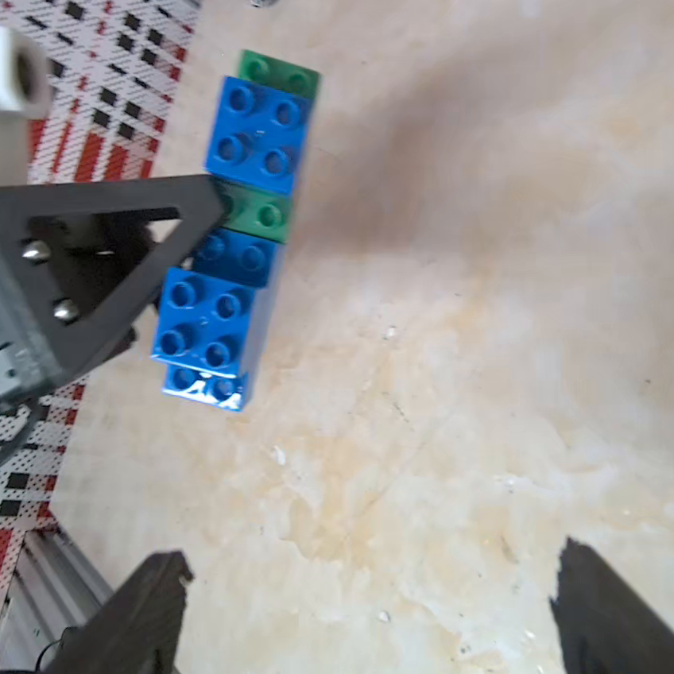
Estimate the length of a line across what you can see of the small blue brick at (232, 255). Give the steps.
Physical size ≈ 3.0 cm
Edge pixels: (199, 246), (273, 268)
Apparent size = √((273 − 199)² + (268 − 246)²) = 77 px
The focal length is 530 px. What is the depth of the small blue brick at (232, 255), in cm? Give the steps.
Depth = focal length × physical size / apparent size = 530 × 3.0 / 77 = 20.6 cm
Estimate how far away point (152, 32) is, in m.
0.780
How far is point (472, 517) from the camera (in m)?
0.261
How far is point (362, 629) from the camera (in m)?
0.287
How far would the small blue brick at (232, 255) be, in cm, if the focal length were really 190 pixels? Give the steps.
Depth = focal length × physical size / apparent size = 190 × 3.0 / 77 = 7.4 cm
